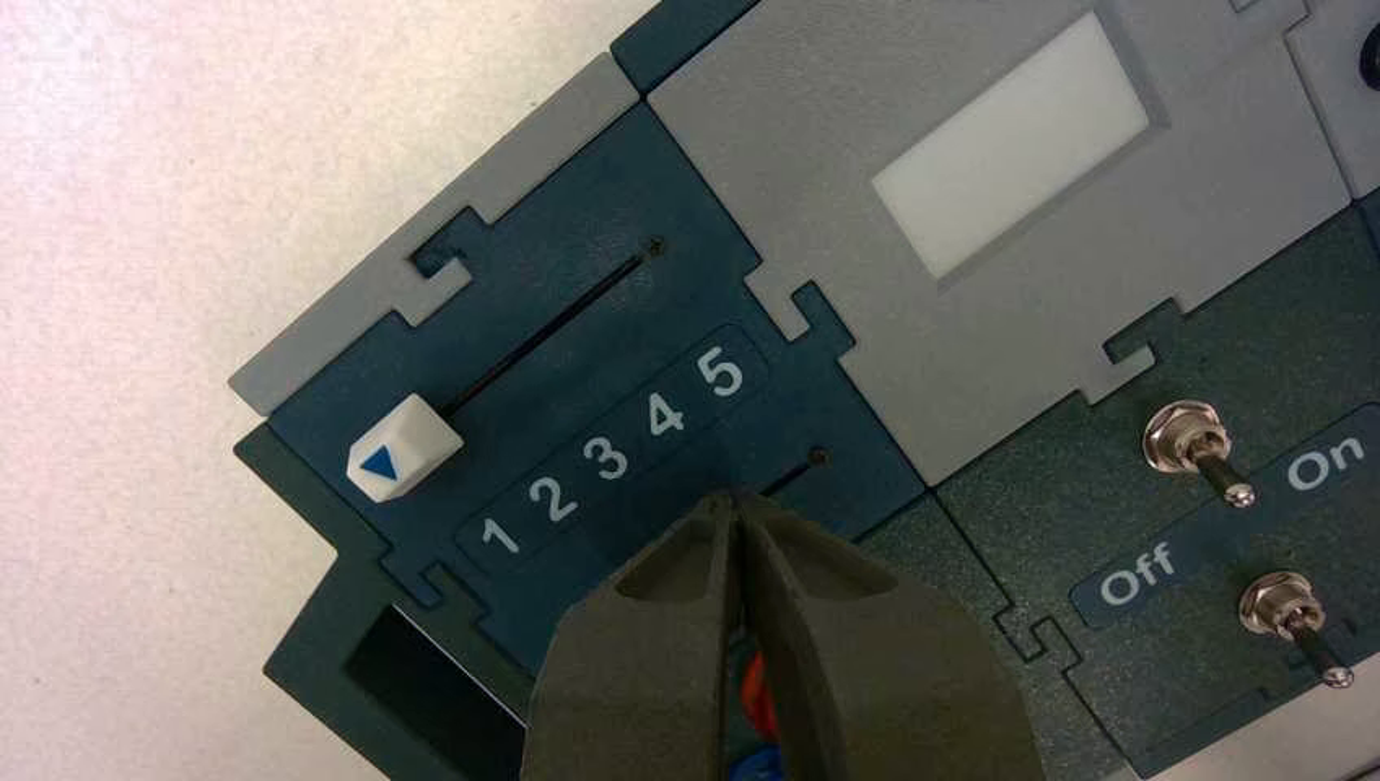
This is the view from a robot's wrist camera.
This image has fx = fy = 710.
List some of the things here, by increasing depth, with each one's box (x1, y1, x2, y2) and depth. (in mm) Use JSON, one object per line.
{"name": "modular control panel", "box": [231, 0, 1380, 779], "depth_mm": 142}
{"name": "metal toggle switch", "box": [1142, 400, 1256, 508], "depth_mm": 144}
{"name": "metal toggle switch", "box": [1238, 571, 1354, 688], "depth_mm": 158}

